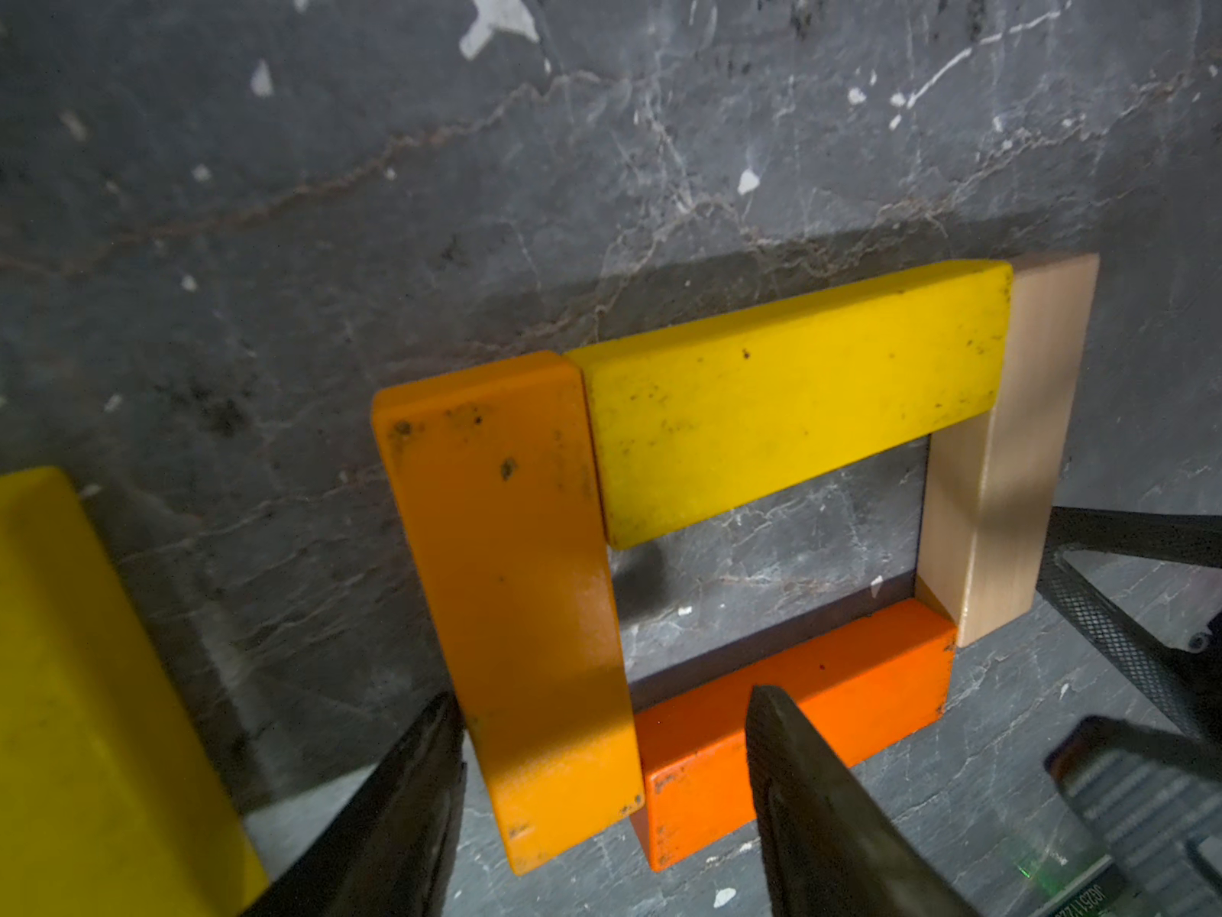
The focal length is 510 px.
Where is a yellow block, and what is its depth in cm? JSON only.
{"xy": [751, 399], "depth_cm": 8.5}
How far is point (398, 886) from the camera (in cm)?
7.2
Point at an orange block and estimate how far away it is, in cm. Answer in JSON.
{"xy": [486, 431], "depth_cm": 6.9}
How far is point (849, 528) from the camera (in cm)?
12.6
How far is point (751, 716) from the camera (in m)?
0.096
